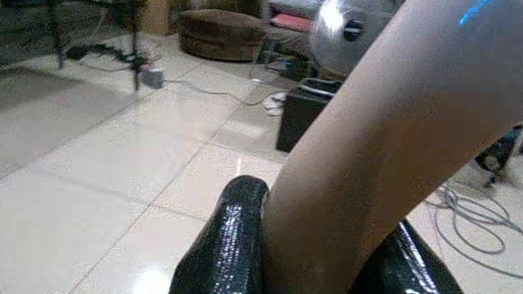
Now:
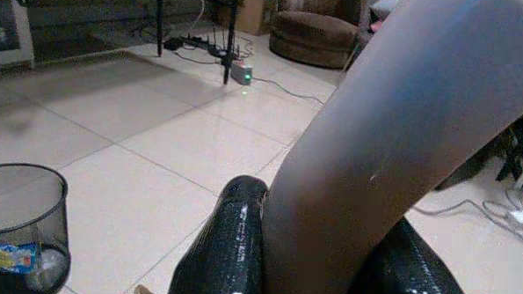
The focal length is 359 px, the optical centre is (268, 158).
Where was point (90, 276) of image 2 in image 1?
out of view
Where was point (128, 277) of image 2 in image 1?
out of view
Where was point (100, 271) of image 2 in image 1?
out of view
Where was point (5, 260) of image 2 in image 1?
out of view
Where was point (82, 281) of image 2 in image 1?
out of view
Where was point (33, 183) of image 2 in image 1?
out of view
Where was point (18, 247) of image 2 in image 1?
out of view
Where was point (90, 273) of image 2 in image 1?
out of view
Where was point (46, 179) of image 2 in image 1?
out of view
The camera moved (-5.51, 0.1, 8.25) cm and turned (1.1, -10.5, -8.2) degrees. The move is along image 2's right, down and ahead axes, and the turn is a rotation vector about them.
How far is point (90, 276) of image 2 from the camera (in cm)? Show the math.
In image 1: out of view, so can't triangulate
Depth ~ 83.8 cm
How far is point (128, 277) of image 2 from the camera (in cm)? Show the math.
In image 1: out of view, so can't triangulate
Depth ~ 85.3 cm
